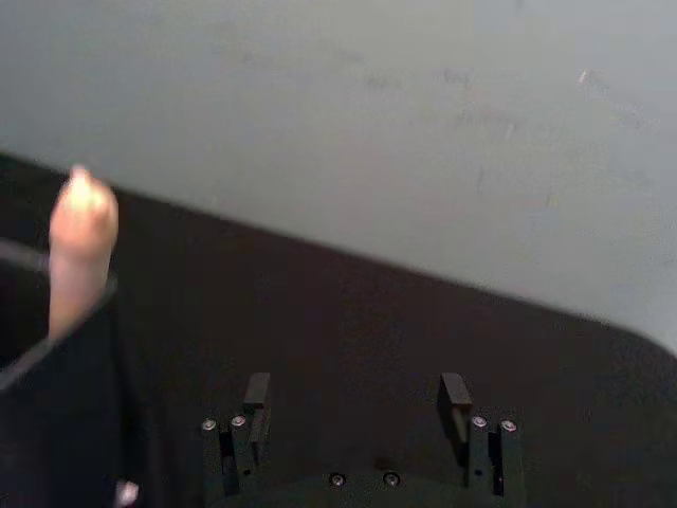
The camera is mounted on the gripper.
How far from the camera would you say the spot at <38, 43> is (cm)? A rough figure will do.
40 cm
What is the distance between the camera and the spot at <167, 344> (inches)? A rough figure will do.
11 in
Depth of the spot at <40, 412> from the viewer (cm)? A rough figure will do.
12 cm
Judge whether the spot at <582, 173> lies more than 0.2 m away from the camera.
Yes
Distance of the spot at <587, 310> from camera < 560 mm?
Yes
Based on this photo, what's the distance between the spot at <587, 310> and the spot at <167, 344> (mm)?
397 mm
